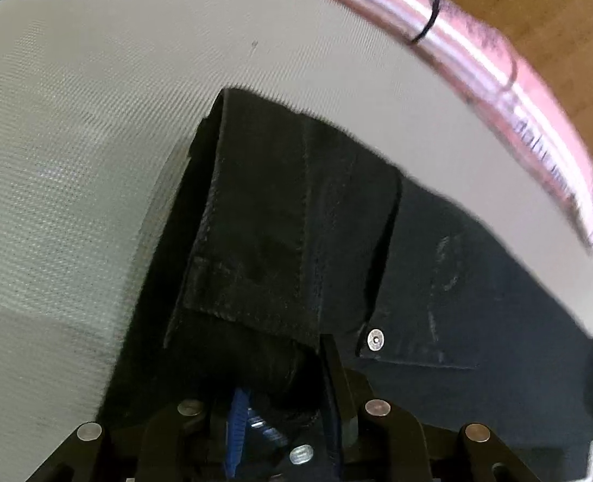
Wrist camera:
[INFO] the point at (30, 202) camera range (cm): 13.4
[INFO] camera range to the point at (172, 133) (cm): 18.6
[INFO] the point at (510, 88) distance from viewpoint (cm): 35.6
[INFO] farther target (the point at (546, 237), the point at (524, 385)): point at (546, 237)
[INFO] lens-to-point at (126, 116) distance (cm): 17.5
